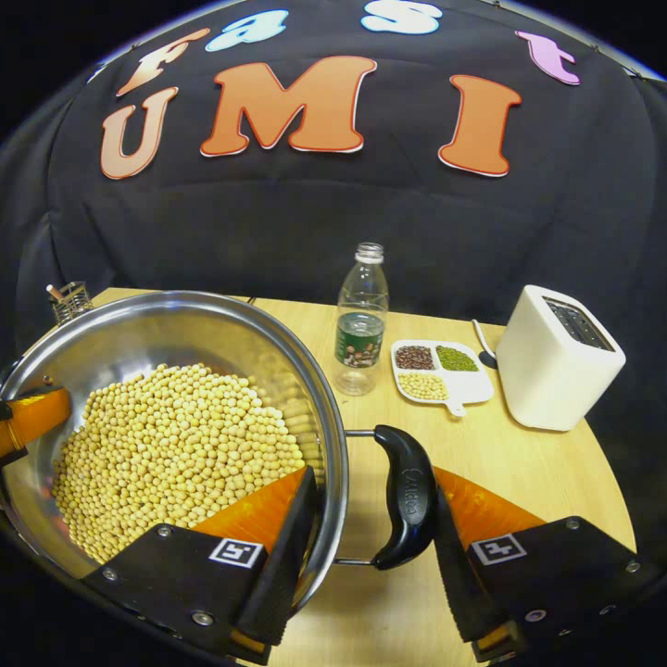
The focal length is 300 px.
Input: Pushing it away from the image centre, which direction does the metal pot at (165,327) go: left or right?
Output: left
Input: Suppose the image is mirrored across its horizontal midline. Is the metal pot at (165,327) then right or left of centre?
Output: left
